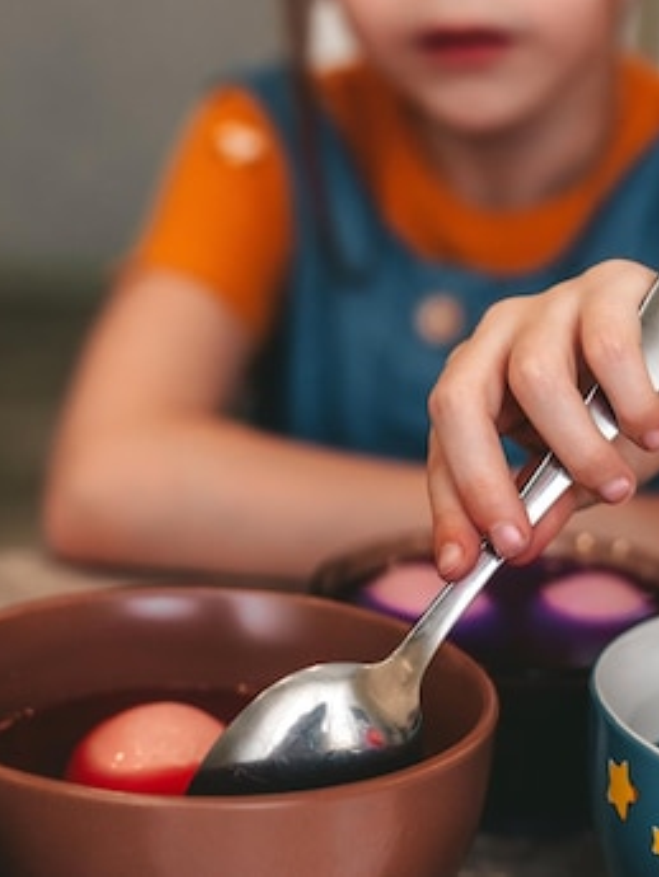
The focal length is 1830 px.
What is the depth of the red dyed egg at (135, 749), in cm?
52.1
